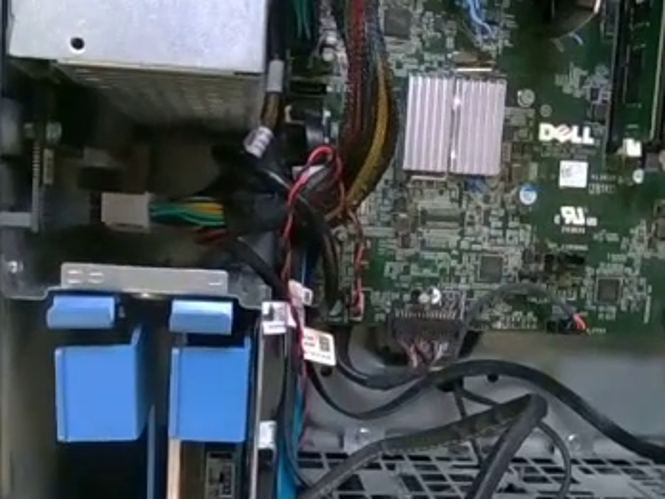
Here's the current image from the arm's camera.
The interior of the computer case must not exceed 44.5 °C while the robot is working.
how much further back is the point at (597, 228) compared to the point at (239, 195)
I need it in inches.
Roughly 2.8 inches
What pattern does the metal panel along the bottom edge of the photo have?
It has a grid of ventilation openings.
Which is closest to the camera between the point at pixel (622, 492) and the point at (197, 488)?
The point at (197, 488)
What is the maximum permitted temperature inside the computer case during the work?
44.5 °C
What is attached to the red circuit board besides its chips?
The circuit board is green, not red.
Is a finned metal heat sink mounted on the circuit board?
Yes, it is.
